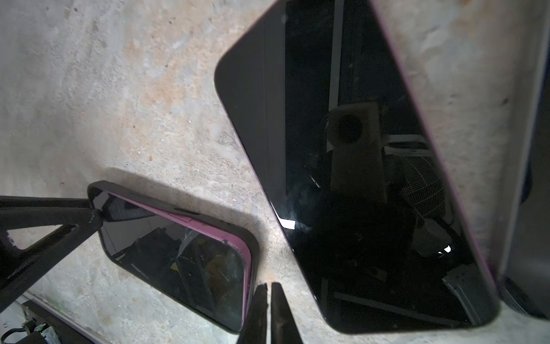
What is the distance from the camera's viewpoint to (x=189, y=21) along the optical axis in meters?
0.107

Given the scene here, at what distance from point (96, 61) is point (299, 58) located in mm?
158

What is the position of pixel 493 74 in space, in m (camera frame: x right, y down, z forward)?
(0.077, -0.035, 0.066)

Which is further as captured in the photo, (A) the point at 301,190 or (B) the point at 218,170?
(B) the point at 218,170

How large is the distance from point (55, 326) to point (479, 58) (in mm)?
488

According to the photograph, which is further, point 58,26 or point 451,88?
point 58,26

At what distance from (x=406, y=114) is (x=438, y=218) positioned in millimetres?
39

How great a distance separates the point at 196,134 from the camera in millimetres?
121

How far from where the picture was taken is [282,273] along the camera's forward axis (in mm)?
116

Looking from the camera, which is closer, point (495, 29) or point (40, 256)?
point (495, 29)

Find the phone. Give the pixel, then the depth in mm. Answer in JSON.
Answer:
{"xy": [178, 261], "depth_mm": 139}

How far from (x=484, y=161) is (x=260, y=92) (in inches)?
3.57

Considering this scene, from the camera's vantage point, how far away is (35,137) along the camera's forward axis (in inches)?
8.09

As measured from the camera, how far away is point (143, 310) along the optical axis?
191mm

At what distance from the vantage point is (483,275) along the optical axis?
2.82 inches

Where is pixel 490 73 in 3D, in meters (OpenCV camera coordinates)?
(0.076, -0.036, 0.066)

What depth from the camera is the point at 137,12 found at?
4.71 inches

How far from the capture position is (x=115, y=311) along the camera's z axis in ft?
0.706
